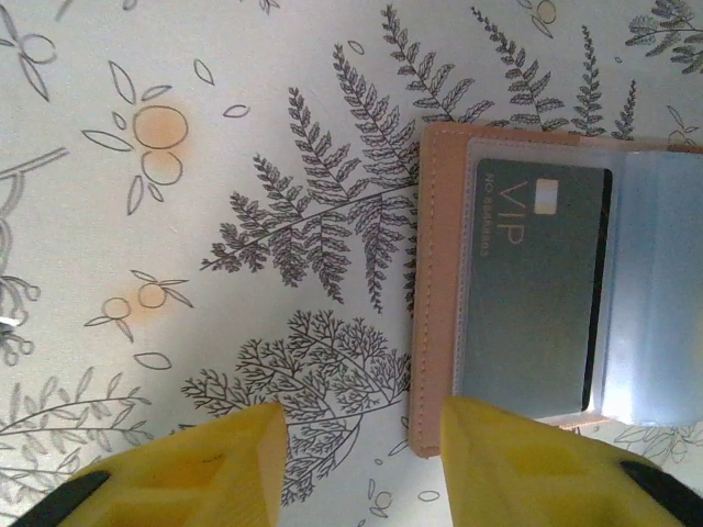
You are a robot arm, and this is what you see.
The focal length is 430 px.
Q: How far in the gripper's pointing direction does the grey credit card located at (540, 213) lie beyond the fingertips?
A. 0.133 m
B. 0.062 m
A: B
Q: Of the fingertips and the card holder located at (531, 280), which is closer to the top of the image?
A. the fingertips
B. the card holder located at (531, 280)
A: B
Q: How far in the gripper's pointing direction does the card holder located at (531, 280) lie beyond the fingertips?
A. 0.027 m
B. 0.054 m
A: B
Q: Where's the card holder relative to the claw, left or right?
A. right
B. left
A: A
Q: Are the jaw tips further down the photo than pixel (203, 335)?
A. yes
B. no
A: A
